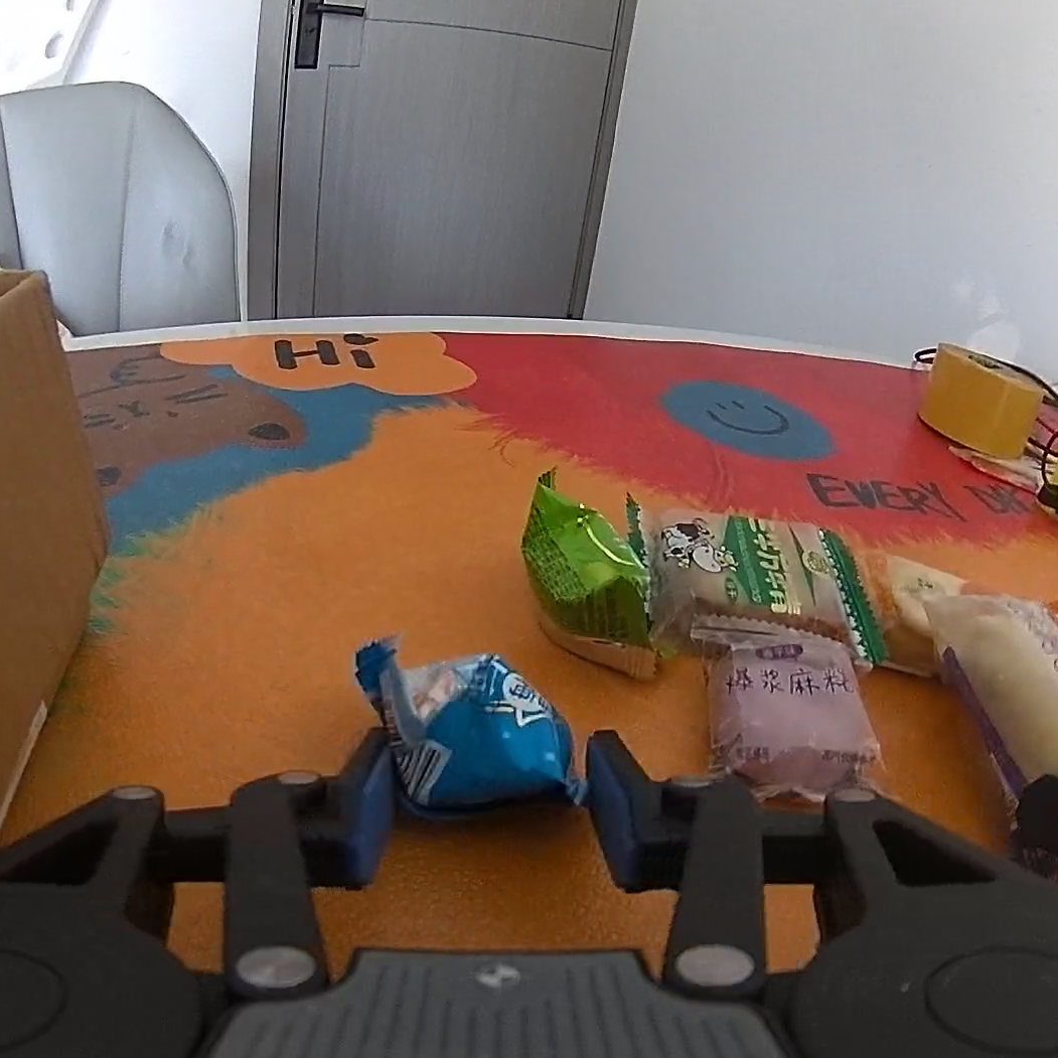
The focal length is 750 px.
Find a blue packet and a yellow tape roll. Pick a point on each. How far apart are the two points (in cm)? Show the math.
Blue packet: at (475, 739), depth ≈ 13.8 cm
Yellow tape roll: at (985, 407), depth ≈ 38.4 cm
Offset in the image plane ≈ 33.4 cm
Depth offset = 38.4 − 13.8 = 24.6 cm
Total distance = √(offset in the image plane² + depth offset²) = √(33.4² + 24.6²) = 41.5 cm
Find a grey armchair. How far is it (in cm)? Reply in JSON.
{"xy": [90, 184], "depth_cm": 66.1}
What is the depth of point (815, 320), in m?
1.093
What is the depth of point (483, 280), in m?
1.861
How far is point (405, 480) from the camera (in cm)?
27.9
